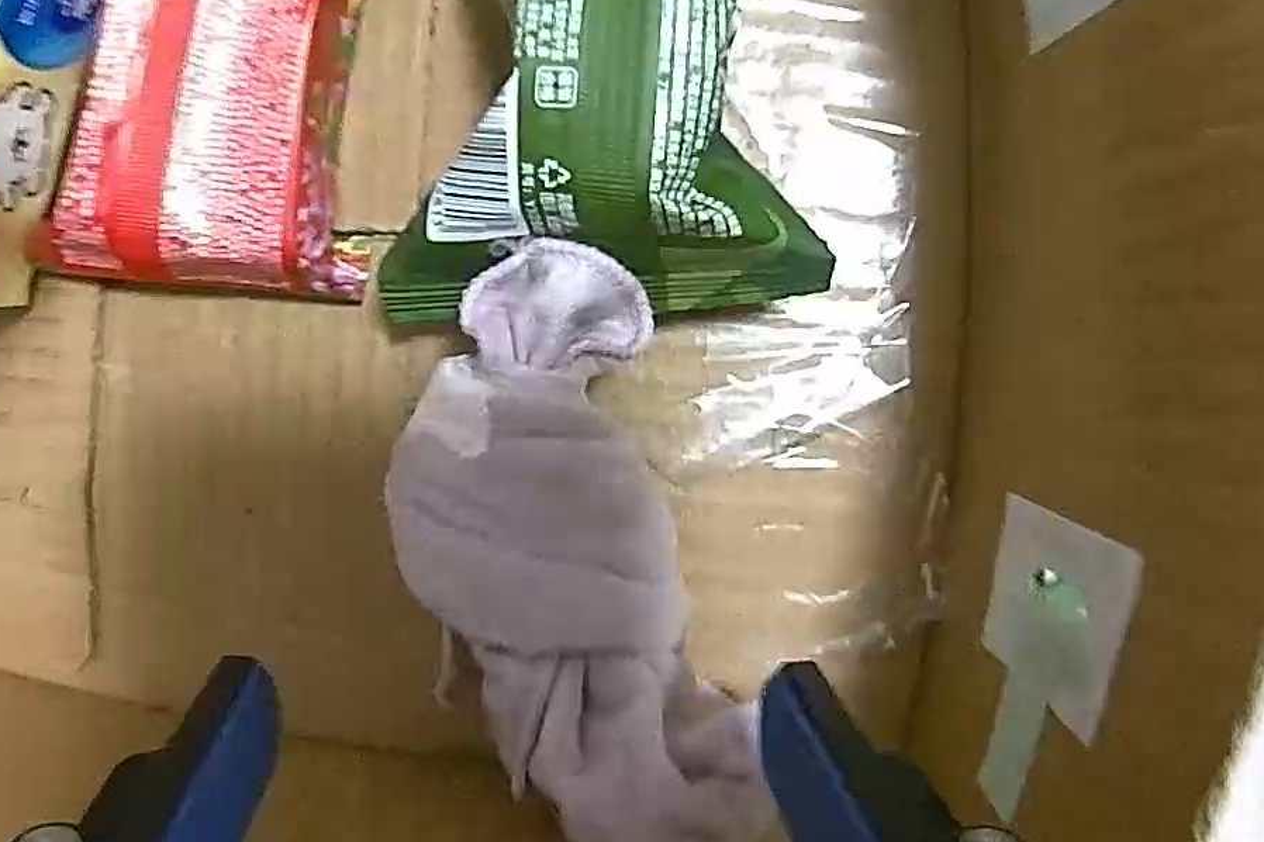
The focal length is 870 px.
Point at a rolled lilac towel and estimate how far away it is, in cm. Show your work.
Position in the image: (577, 537)
Endpoints: (426, 612), (678, 546)
Apparent span = √((678 − 426)² + (612 − 546)²) = 260 px
True span ≈ 4.5 cm
Depth = focal length × true span / apparent span = 870 × 4.5 / 260 = 15.1 cm
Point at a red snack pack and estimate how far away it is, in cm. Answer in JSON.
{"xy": [228, 86], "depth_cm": 15.3}
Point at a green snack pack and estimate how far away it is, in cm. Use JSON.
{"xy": [620, 57], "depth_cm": 12.5}
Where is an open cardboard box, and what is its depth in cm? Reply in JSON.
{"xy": [1129, 282], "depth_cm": 10.8}
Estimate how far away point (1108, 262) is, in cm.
11.4
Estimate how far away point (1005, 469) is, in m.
0.15
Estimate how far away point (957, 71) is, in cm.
15.4
